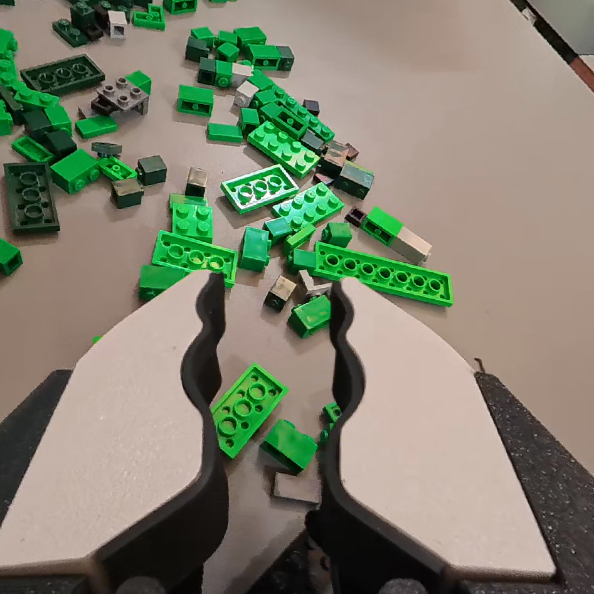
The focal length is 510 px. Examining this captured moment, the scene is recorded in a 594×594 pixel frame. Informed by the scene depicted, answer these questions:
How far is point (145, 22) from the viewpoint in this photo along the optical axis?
0.864ft

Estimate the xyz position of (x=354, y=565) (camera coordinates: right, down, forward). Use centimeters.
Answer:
(0.8, 3.9, 7.2)

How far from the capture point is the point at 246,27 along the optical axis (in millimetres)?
278

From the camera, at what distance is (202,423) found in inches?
3.15

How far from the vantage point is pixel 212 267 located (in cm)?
19.5

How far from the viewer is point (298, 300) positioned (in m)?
0.206

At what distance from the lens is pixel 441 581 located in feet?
0.201

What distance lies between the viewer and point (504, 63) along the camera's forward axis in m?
0.361

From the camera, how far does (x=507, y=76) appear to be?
0.353 m

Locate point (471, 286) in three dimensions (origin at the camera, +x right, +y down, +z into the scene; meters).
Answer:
(0.080, -0.004, 0.239)

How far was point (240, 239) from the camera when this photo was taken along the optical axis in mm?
213
